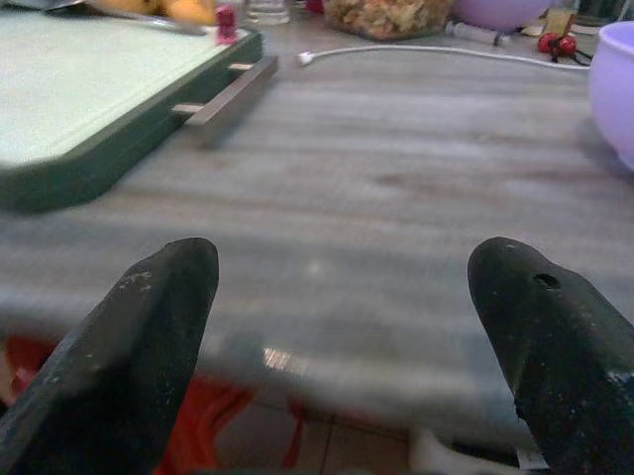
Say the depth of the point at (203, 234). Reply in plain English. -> From the lens, the point at (203, 234) is about 17.4 cm away.
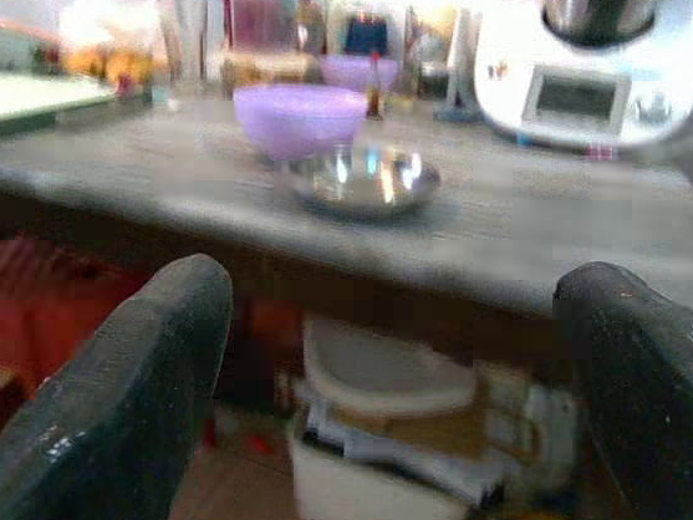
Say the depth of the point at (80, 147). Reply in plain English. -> From the lens, the point at (80, 147) is about 55.9 cm away.
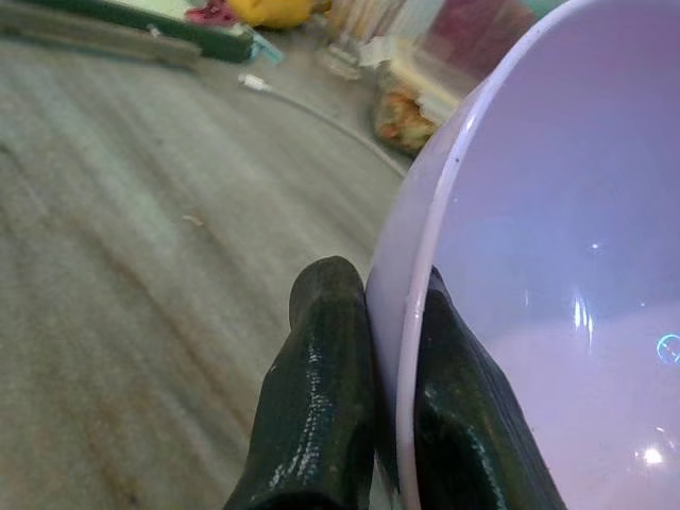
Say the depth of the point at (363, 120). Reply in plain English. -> From the lens, the point at (363, 120) is about 39.0 cm away.
